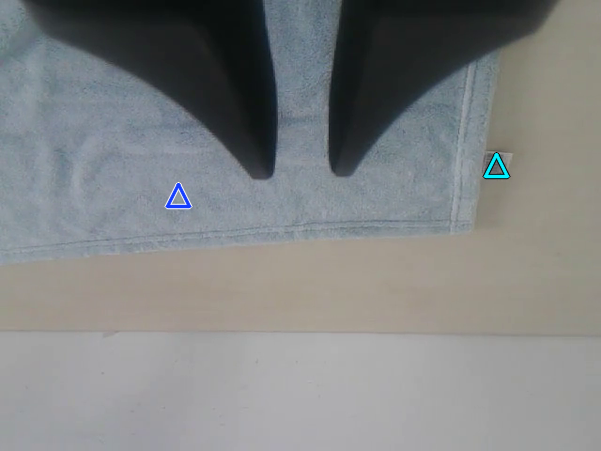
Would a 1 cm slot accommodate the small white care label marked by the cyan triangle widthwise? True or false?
false
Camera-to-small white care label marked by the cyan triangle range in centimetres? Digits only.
40.4
